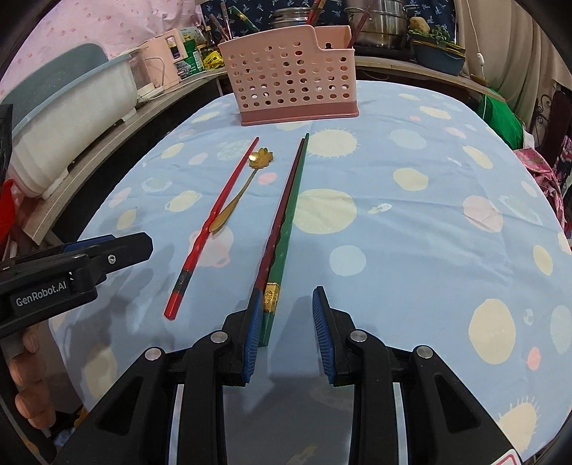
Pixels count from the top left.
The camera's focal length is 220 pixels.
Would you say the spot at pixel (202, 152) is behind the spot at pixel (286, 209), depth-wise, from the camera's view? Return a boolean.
true
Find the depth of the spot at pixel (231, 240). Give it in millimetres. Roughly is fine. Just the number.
172
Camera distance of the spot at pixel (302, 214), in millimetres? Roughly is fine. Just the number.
175
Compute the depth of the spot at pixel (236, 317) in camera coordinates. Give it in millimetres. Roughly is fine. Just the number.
93
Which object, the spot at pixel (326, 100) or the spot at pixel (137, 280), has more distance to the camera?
spot at pixel (326, 100)
